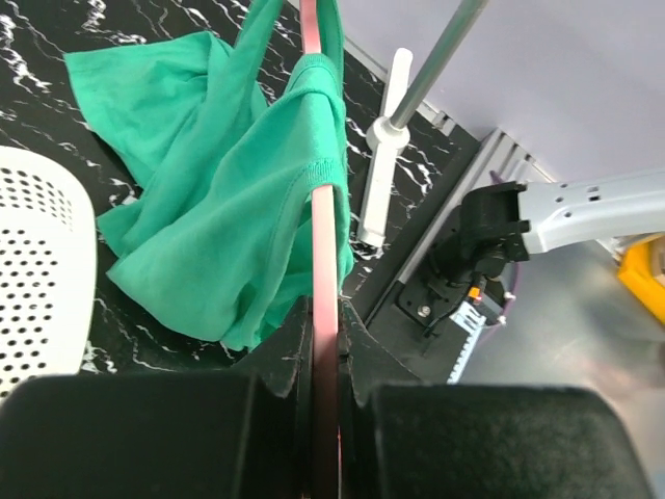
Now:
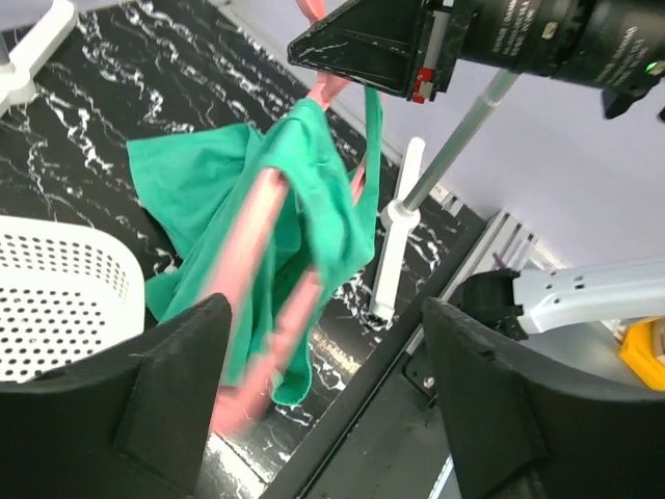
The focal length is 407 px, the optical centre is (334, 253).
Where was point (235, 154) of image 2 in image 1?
[196, 68]
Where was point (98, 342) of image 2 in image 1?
[50, 284]
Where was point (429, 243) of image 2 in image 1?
[420, 165]
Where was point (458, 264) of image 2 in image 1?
[451, 188]
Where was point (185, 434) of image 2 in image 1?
on the gripper
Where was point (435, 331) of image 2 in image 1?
on the gripper
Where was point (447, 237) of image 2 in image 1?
[438, 159]
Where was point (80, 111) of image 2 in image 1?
[2, 18]
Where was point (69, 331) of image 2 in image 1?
[14, 273]
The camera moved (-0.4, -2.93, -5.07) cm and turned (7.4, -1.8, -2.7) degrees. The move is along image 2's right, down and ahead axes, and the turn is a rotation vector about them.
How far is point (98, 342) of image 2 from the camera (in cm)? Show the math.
Match in image 1: (50, 284)
Lens distortion: small
With the camera's turn undone = (50, 284) rotated by (-7.4, 1.8, 2.7) degrees = (62, 323)
Parallax in x = 62 − 98 = -36 px
Pixels from centre = 62 − 334 = -272 px
Depth = (focal length × move right − pixels from centre × move ahead) / parallax = (407 × (-0.4) − (-272) × (-5.07)) / (-36) = (-162.8 − 1379.04) / (-36) = -1541.84 / (-36) = 42.8 cm
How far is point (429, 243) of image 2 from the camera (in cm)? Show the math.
Match in image 1: (420, 165)
Lens distortion: small
With the camera's turn undone = (420, 165) rotated by (-7.4, 1.8, 2.7) degrees = (435, 223)
Parallax in y = 223 − 243 = -20 px
Pixels from centre = 223 − 253 = -30 px
Depth = (focal length × move down − pixels from centre × move ahead) / parallax = (407 × (-2.93) − (-30) × (-5.07)) / (-20) = (-1192.51 − 152.1) / (-20) = -1344.61 / (-20) = 67.2 cm
